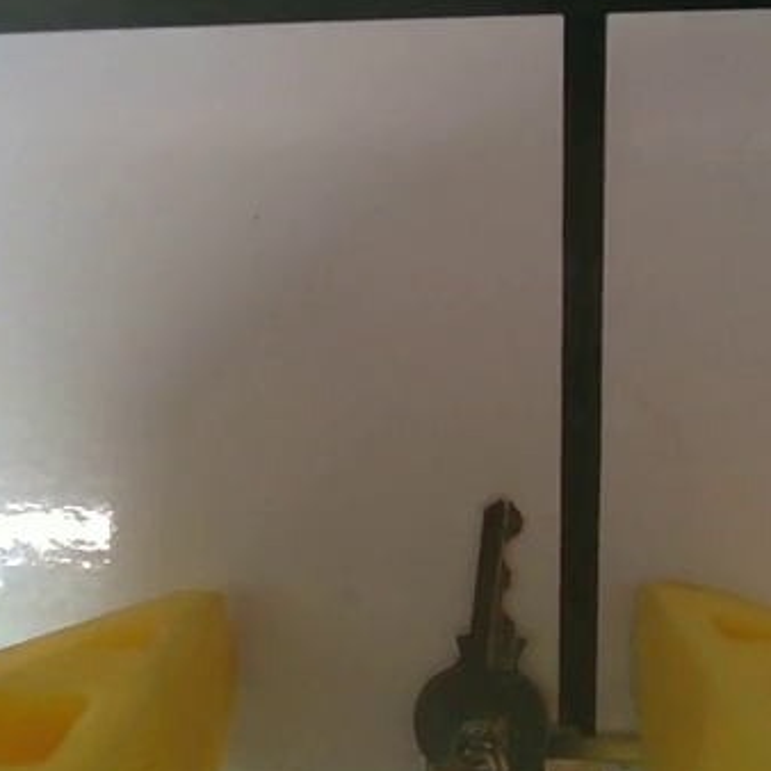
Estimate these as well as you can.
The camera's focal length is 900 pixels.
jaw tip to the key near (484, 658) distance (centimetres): 0.6
